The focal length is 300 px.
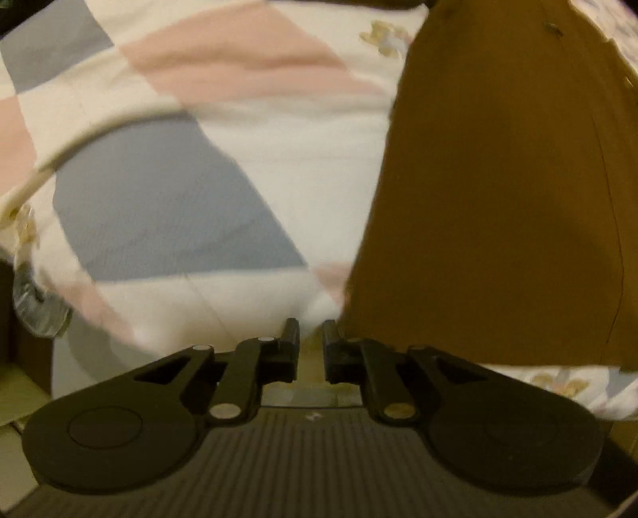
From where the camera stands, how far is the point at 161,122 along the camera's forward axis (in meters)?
0.186

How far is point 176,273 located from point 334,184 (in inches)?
4.47

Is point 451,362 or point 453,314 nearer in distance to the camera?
point 451,362

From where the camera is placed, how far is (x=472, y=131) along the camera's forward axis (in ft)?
0.591

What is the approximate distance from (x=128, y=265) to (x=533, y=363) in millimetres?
283

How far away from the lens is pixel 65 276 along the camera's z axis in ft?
0.559

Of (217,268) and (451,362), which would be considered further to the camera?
(217,268)

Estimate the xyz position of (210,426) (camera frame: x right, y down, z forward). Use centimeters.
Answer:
(-2.4, 3.9, 5.6)

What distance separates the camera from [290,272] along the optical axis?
0.173 meters

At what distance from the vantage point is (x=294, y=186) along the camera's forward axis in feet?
0.590

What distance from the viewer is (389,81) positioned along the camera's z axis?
19.4cm

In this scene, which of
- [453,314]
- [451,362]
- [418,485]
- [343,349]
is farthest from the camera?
[453,314]

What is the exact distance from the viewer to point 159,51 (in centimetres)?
18.7

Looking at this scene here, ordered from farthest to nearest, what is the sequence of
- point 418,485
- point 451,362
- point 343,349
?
point 343,349
point 451,362
point 418,485

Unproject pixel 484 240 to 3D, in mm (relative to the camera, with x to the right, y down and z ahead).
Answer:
(109, -10, 168)

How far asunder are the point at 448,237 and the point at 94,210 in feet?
0.806

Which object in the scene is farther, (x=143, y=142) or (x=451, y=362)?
(x=143, y=142)

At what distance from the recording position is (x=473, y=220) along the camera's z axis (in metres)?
0.170

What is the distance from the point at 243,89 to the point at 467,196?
176 millimetres

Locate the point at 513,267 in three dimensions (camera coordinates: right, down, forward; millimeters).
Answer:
(132, 7, 164)

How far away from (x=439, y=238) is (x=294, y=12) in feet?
0.747

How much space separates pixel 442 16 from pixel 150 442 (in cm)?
35.8

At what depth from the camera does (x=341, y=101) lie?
192 mm
